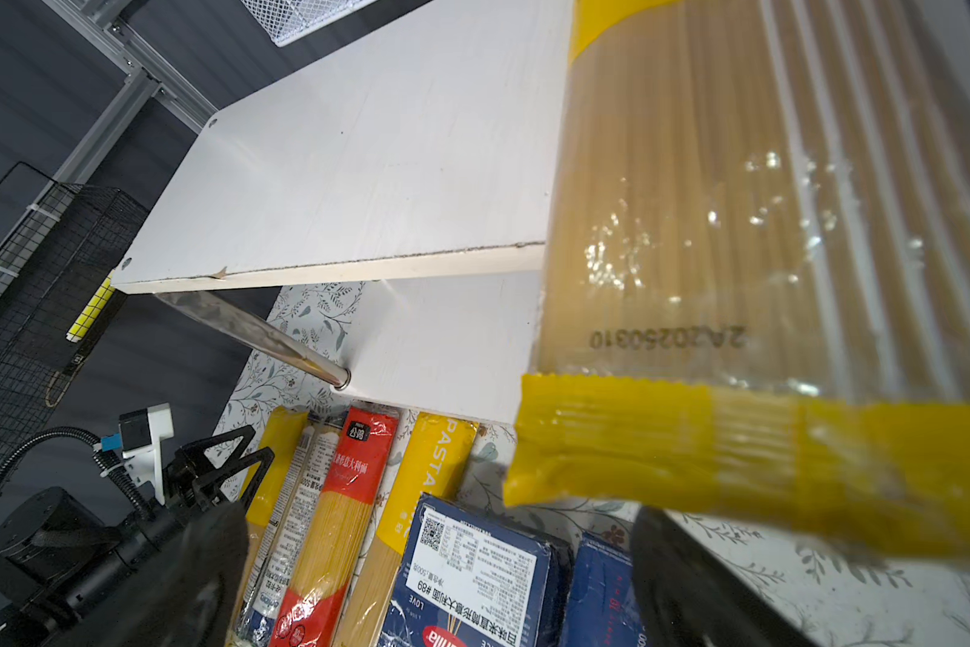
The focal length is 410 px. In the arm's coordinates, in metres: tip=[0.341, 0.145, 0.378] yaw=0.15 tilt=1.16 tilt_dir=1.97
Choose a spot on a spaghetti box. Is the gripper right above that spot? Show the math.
Spaghetti box: pixel (480, 584)
Spot straight below the gripper: (433, 526)
Gap right in the picture ≈ -0.119 m (as if seen from straight overhead; perspective puts the point's pixel right of the landing spot)
Gap up in the picture ≈ 0.002 m
Picture right, in the arm's axes = (cos(yaw), sin(yaw)) = (cos(0.15), sin(0.15)) = (0.989, 0.149)
Picture up, in the arm's axes = (-sin(yaw), cos(yaw)) = (-0.149, 0.989)
Move = gap right × picture right + gap up × picture up = -0.119 × (0.989, 0.149) + 0.002 × (-0.149, 0.989) = (-0.118, -0.016) m
Target = tip + move = (0.341, 0.145) + (-0.118, -0.016) = (0.223, 0.129) m
Length of the move = √((-0.118)² + (-0.016)²) = 0.119 m
Lined up (within 0.02 m)? 0.119 ≥ 0.02, so no
